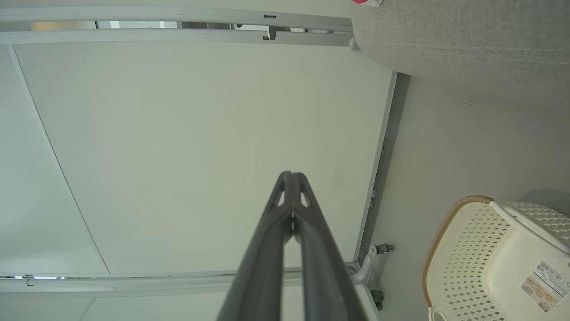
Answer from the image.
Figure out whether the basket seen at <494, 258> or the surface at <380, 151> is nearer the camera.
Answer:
The basket seen at <494, 258> is closest.
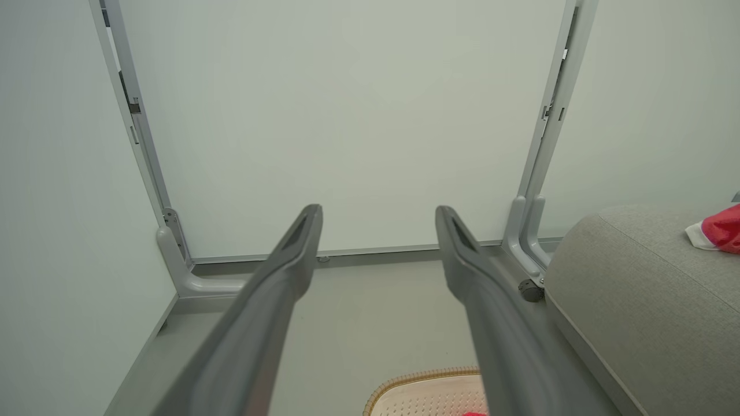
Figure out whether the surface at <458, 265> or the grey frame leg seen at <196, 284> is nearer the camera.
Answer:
The surface at <458, 265> is closest.
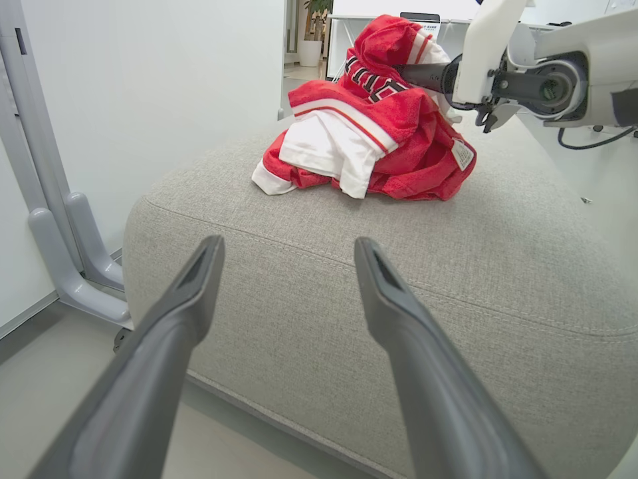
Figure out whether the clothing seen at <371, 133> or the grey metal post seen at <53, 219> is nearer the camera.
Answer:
The clothing is closest.
